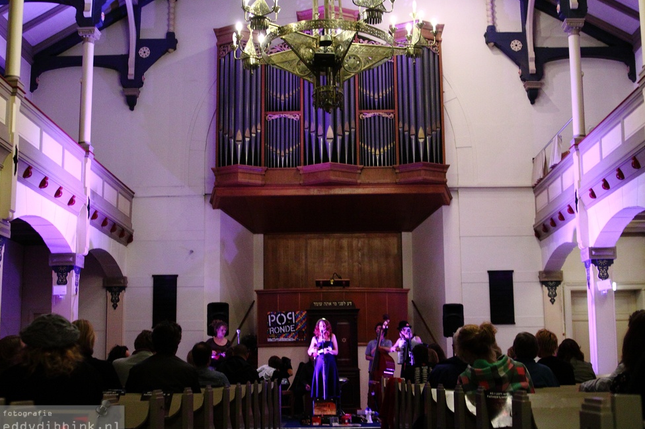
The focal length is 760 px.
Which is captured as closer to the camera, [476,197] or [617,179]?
[617,179]

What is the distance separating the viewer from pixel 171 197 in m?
14.9

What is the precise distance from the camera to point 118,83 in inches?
608

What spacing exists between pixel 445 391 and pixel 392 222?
10.9 meters

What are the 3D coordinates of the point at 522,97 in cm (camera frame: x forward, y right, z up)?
(1510, 397, 233)

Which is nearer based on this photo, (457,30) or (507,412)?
(507,412)

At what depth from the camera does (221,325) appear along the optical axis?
10.5 m

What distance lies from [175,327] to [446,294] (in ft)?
32.4

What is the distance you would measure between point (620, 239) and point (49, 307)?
11.5m

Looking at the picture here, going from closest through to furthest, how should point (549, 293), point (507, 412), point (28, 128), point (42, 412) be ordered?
point (42, 412) < point (507, 412) < point (28, 128) < point (549, 293)

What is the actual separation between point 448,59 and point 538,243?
4078 millimetres

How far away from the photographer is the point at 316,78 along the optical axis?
7760mm

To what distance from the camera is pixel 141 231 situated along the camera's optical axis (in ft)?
48.7

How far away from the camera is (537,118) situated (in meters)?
15.0

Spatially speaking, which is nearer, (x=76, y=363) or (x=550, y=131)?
(x=76, y=363)

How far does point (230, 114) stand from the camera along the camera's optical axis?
1413 centimetres

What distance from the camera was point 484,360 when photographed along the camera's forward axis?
445cm

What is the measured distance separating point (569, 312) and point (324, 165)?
581 cm

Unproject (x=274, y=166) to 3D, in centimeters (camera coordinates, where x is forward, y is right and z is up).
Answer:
(1397, -88, 88)

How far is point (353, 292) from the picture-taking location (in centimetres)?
1429

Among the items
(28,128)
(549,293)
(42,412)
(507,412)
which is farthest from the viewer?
(549,293)

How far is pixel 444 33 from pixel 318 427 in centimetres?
842

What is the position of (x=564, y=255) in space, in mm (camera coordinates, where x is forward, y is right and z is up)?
(13701, 4366, -733)
